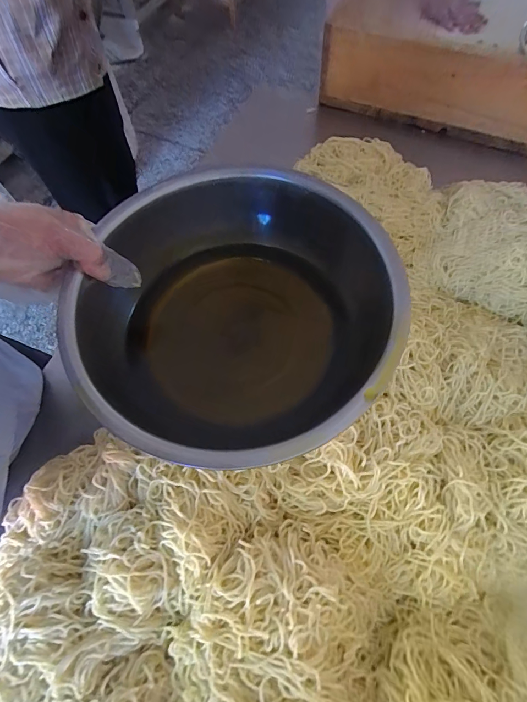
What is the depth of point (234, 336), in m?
0.296
